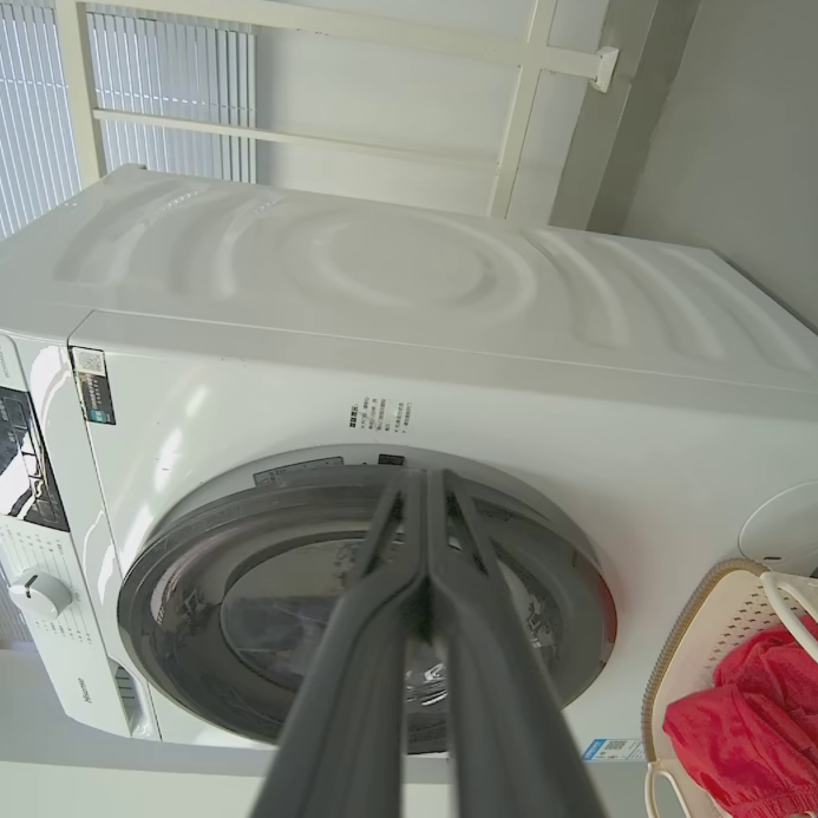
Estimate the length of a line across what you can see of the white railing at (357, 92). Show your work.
Actual span ≈ 84.5 cm
Opposite edges: (67, 92), (535, 92)
Span in pixels = 535 − 67 = 468 px
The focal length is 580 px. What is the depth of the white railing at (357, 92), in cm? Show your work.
Distance from the camera = focal length × actual span ÷ span in pixels = 580 × 84.5 ÷ 468 = 104.7 cm
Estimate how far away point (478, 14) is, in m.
1.05
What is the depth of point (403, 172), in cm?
121.7
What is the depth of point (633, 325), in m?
0.53
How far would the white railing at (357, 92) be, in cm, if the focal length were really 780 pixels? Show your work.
Distance from the camera = focal length × actual span ÷ span in pixels = 780 × 84.5 ÷ 468 = 140.8 cm
